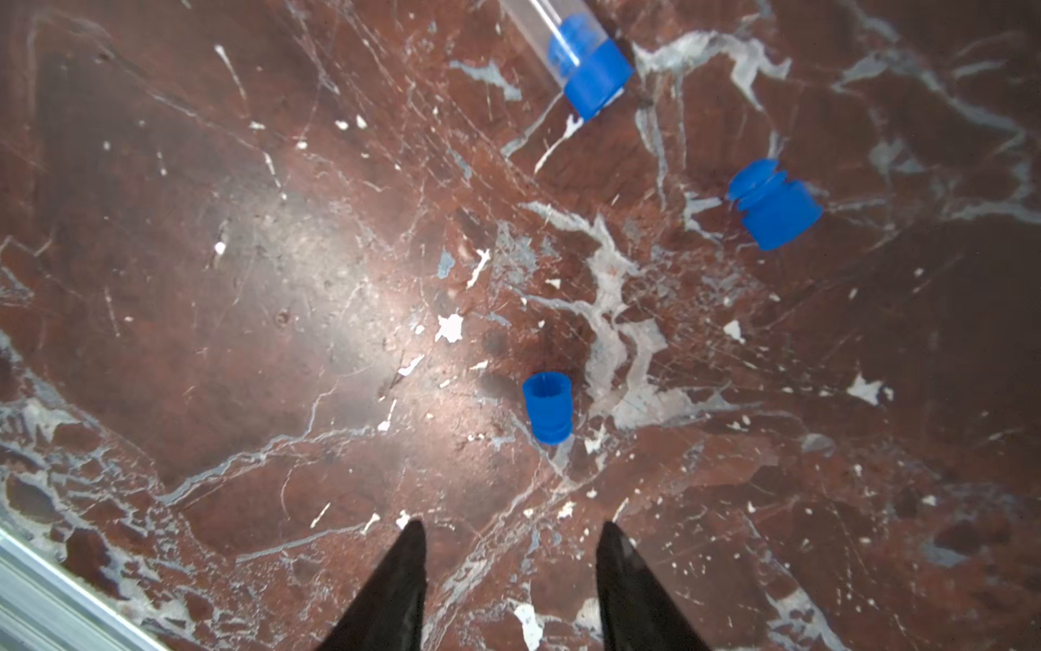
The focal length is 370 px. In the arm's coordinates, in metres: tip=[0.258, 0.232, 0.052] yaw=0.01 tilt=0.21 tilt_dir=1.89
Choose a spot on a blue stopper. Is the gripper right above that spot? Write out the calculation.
Blue stopper: pixel (547, 387)
Going straight down, the gripper lands at: (518, 439)
Error right in the picture ≈ 0.010 m
Error up in the picture ≈ 0.024 m
Picture right, in the arm's axes = (cos(yaw), sin(yaw)) = (cos(0.01), sin(0.01)) = (1.000, 0.010)
Picture up, in the arm's axes = (-sin(yaw), cos(yaw)) = (-0.010, 1.000)
Move = error right × picture right + error up × picture up = 0.010 × (1.000, 0.010) + 0.024 × (-0.010, 1.000) = (0.010, 0.024) m
Target = tip + move = (0.258, 0.232) + (0.010, 0.024) = (0.268, 0.256) m
Distance to move = √(0.010² + 0.024²) = 0.026 m
Lined up (within 0.02 m)? 0.026 ≥ 0.02, so no
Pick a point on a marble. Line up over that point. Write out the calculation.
Marble: pixel (294, 182)
Going straight down, the gripper lands at: (518, 439)
Error right in the picture ≈ -0.073 m
Error up in the picture ≈ 0.085 m
Picture right, in the arm's axes = (cos(yaw), sin(yaw)) = (cos(0.01), sin(0.01)) = (1.000, 0.010)
Picture up, in the arm's axes = (-sin(yaw), cos(yaw)) = (-0.010, 1.000)
Move = error right × picture right + error up × picture up = -0.073 × (1.000, 0.010) + 0.085 × (-0.010, 1.000) = (-0.074, 0.084) m
Target = tip + move = (0.258, 0.232) + (-0.074, 0.084) = (0.184, 0.316) m
Distance to move = √((-0.074)² + 0.084²) = 0.112 m
Lined up before moving (within 0.02 m)? 0.112 ≥ 0.02, so no
